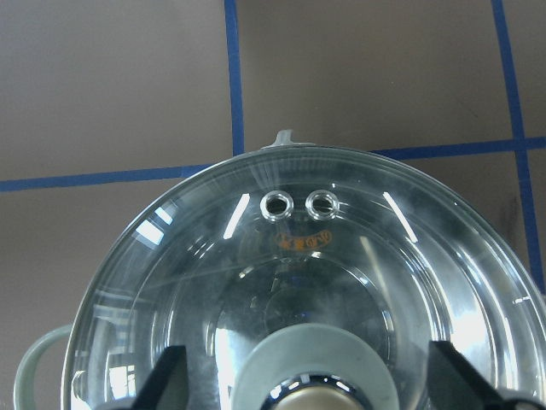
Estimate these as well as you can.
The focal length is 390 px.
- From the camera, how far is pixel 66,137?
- I'd estimate 0.351 metres.
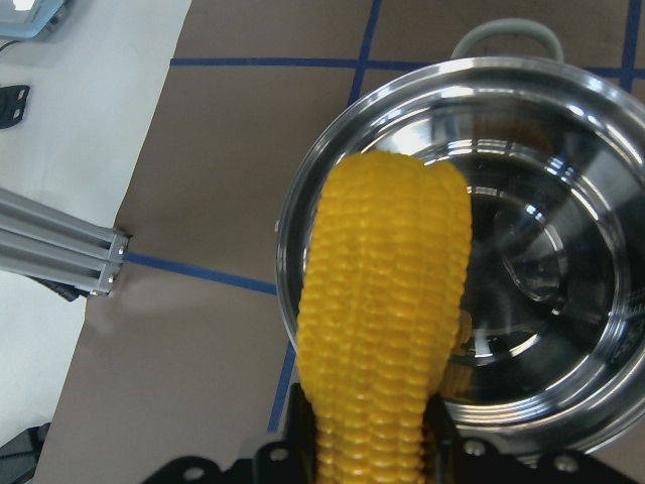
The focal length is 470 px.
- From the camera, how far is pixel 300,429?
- I'd estimate 0.127 metres.
